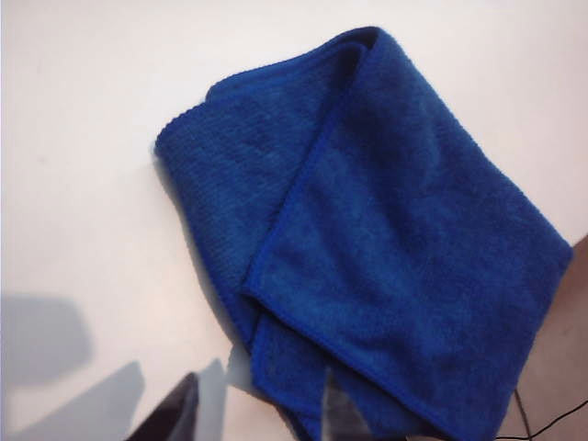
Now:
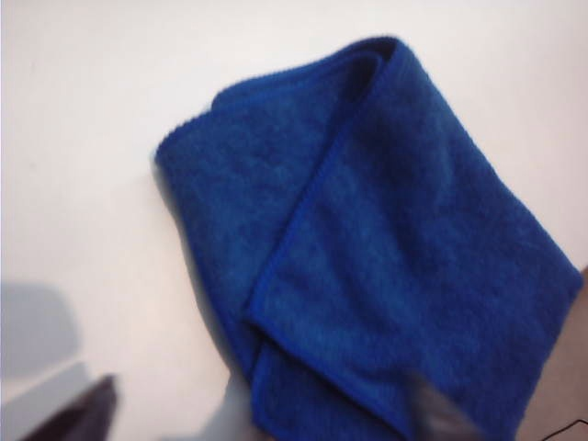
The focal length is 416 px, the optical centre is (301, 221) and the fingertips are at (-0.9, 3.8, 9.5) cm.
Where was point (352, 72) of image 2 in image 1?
[339, 63]
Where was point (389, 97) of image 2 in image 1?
[373, 83]
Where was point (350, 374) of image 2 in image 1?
[345, 342]
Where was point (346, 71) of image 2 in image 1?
[334, 62]
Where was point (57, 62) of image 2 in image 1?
[59, 63]
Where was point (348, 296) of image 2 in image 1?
[341, 271]
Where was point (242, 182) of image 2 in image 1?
[236, 168]
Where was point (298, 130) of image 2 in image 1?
[289, 119]
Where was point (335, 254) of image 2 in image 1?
[328, 233]
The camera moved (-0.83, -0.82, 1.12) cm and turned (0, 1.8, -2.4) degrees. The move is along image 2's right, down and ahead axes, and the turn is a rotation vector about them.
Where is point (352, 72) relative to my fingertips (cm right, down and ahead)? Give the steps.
In image 1: (339, 63)
Lens distortion: small
With the camera's turn undone = (339, 63) rotated by (0, -1.8, 2.4) degrees = (332, 65)
Parallax in x = 332 - 352 = -20 px
Pixels from centre = 332 - 301 = 31 px
Depth = (focal length * move right - pixels from centre * move ahead) / parallax = (416 * (-0.83) - 31 * 1.12) / (-20) = (-345.28 - 34.72) / (-20) = -380 / (-20) = 19.0 cm
Right of the camera = (x - centre x) * depth / focal length = (352 - 301) * 19.0 / 416 = 2.3 cm
Down from the camera = (y - centre y) * depth / focal length = (72 - 221) * 19.0 / 416 = -6.8 cm
Offset = (right, down, depth) - fingertips = (2.3, -6.8, 19.0) - (-0.9, 3.8, 9.5) = (3.2, -10.6, 9.5) cm
Would the fingertips close on that exact spot? no
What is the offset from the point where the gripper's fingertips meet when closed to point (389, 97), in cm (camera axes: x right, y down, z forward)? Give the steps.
In image 1: (373, 83)
Lens distortion: small
With the camera's turn undone = (373, 83) rotated by (0, -1.8, 2.4) degrees = (365, 87)
Parallax in x = 365 - 389 = -24 px
Pixels from centre = 365 - 301 = 64 px
Depth = (focal length * move right - pixels from centre * move ahead) / parallax = (416 * (-0.83) - 64 * 1.12) / (-24) = (-345.28 - 71.68) / (-24) = -416.96 / (-24) = 17.4 cm
Right of the camera = (x - centre x) * depth / focal length = (389 - 301) * 17.4 / 416 = 3.7 cm
Down from the camera = (y - centre y) * depth / focal length = (97 - 221) * 17.4 / 416 = -5.2 cm
Offset = (right, down, depth) - fingertips = (3.7, -5.2, 17.4) - (-0.9, 3.8, 9.5) = (4.6, -9.0, 7.9) cm
Would the fingertips close on that exact spot? no
